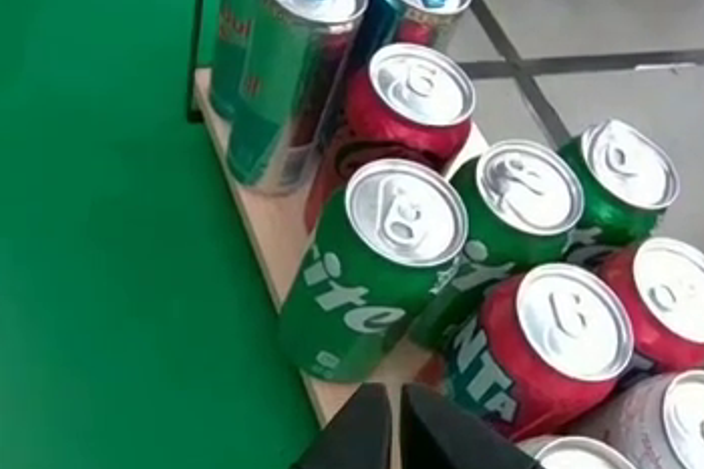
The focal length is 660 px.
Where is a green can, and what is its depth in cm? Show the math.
Position in the image: (377, 266)
Edges: (316, 227), (418, 312)
Size in pixels = √((418 - 316)² + (312 - 227)²) = 133 px
Actual size ≈ 5.8 cm
Depth = focal length · actual size / size in pixels = 660 · 5.8 / 133 = 28.8 cm
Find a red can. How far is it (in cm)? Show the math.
Position in the image: (530, 367)
Edges: (483, 303), (597, 401)
Size in pixels = √((597 - 483)² + (401 - 303)²) = 150 px
Actual size ≈ 6.1 cm
Depth = focal length · actual size / size in pixels = 660 · 6.1 / 150 = 26.8 cm
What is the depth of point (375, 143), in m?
0.314
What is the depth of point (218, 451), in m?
0.373
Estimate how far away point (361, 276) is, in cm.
27.2
